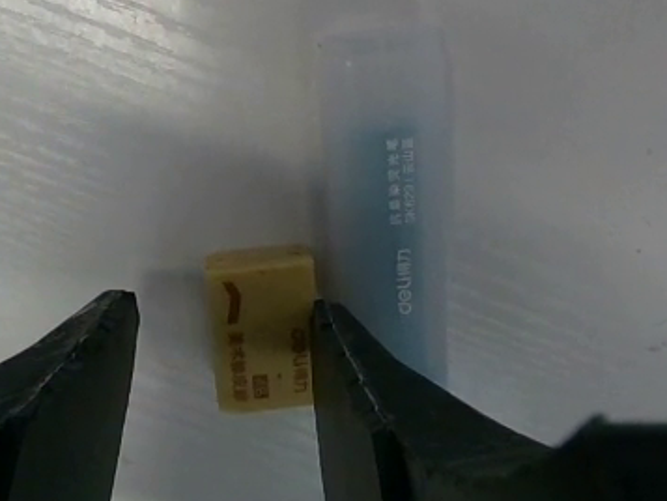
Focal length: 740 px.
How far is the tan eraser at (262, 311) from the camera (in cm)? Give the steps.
Real size ≈ 3.4 cm
Edges: (258, 250), (269, 408)
Size in pixels = √((269 − 258)² + (408 − 250)²) = 158 px
Distance from the camera = focal length × real size ÷ size in pixels = 740 × 3.4 ÷ 158 = 15.9 cm
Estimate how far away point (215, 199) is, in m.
0.15
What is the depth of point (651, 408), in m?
0.17
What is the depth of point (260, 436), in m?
0.17
